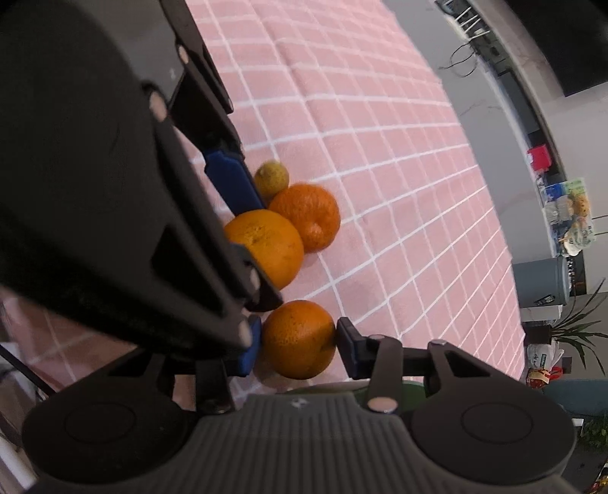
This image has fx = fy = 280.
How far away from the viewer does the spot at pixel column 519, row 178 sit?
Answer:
~44.5 in
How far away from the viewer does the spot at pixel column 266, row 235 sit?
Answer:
~5.3 in
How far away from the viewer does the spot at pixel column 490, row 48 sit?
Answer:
~40.8 in
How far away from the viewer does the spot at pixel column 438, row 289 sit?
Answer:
~11.1 in
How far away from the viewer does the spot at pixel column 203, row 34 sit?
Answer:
~7.4 in
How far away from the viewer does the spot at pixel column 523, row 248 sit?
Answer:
~48.6 in
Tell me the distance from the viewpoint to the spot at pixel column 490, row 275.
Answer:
~14.2 in
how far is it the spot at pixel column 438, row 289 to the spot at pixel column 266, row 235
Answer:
~9.0 in
